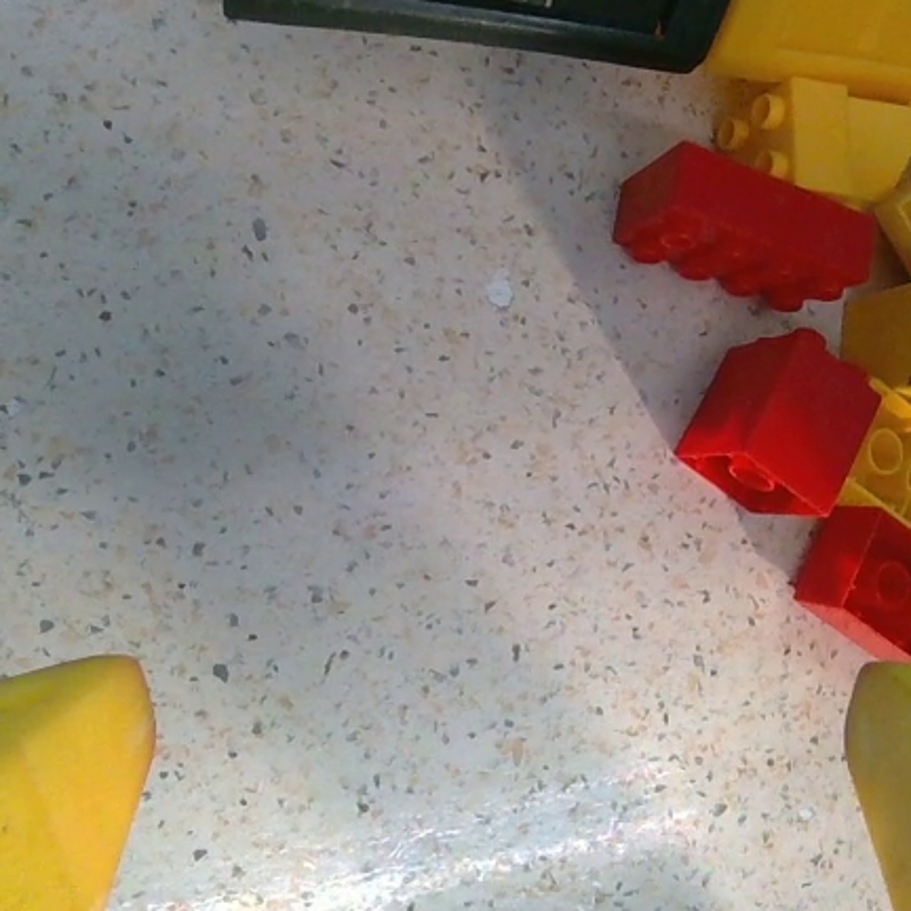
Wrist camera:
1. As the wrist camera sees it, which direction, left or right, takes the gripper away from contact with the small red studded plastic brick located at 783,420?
left
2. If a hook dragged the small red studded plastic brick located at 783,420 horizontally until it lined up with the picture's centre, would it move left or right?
left
